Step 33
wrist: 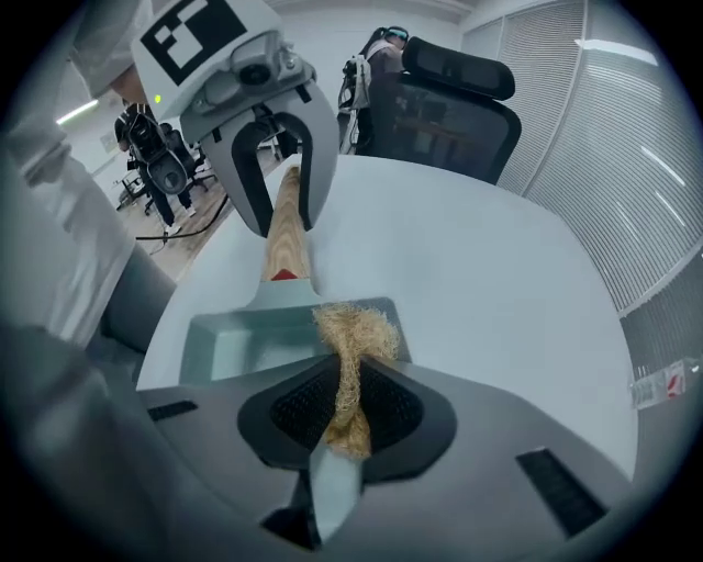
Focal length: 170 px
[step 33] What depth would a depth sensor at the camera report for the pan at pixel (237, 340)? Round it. Maybe 5 in.
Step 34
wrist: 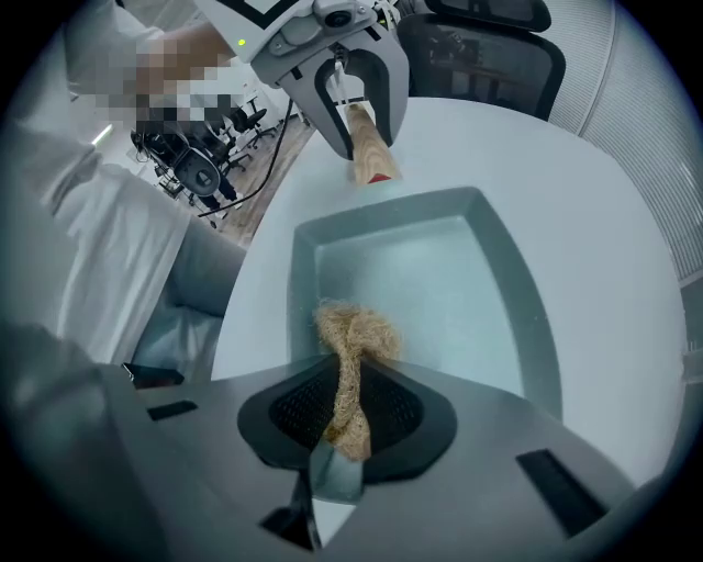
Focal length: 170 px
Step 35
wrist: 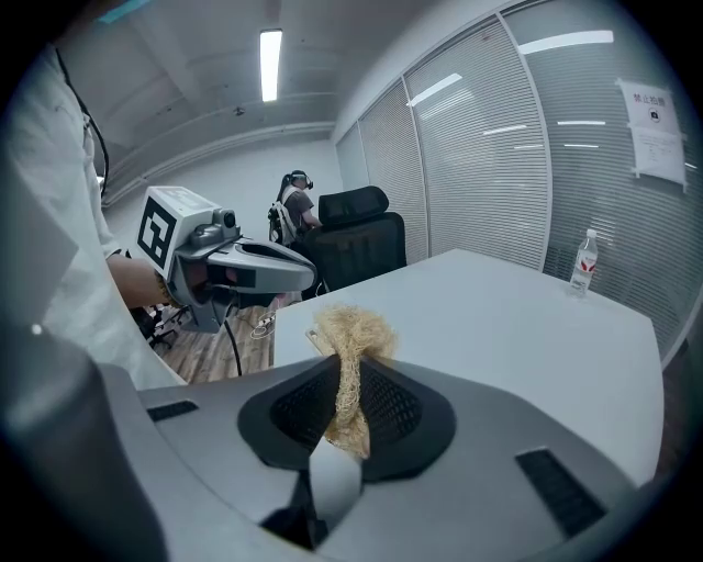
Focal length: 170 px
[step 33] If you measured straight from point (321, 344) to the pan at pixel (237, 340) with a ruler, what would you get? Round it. 3 in
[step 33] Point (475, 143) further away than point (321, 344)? Yes.
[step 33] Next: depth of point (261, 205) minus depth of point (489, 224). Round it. -5 in, approximately.
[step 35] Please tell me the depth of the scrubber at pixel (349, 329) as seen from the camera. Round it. Maybe 4 in.
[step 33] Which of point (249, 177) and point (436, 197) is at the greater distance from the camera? Point (436, 197) is further away.
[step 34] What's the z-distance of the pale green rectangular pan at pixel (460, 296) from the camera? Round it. Close to 4 in.
